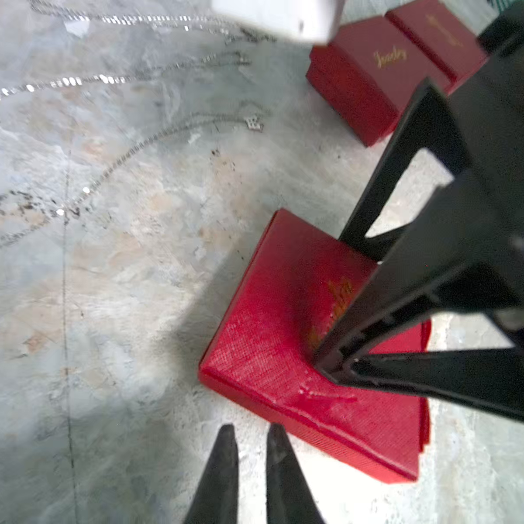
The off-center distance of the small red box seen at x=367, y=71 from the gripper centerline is 8 cm right.
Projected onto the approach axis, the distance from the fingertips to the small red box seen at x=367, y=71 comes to 18 cm.
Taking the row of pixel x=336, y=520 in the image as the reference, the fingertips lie above it.
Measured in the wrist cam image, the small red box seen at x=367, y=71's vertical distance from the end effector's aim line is 11 cm up.
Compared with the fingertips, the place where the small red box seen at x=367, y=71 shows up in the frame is higher.
